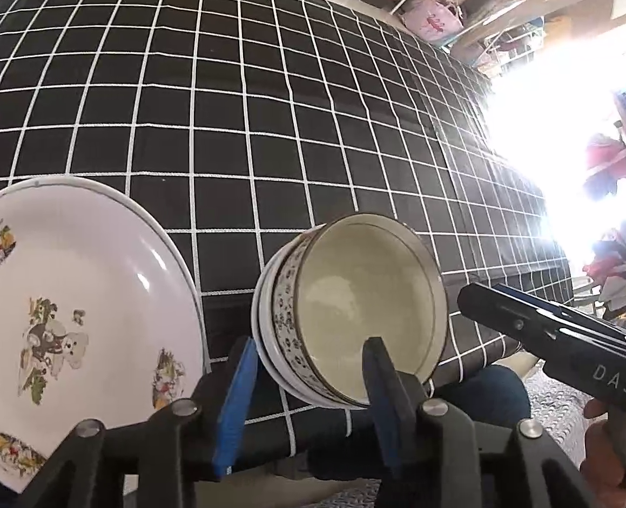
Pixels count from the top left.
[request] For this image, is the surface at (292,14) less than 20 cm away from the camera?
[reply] no
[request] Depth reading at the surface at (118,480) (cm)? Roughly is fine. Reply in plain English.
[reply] Roughly 6 cm.
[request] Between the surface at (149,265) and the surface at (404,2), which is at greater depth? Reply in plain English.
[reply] It's the surface at (404,2).
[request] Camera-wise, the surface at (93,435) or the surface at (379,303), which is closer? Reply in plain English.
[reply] The surface at (93,435), I think.
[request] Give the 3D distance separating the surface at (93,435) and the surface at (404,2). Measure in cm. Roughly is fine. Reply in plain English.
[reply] About 205 cm, straight-line.
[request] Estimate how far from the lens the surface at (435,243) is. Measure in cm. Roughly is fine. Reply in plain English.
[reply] Approximately 36 cm.
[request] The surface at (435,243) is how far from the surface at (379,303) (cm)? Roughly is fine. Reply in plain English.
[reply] About 19 cm apart.
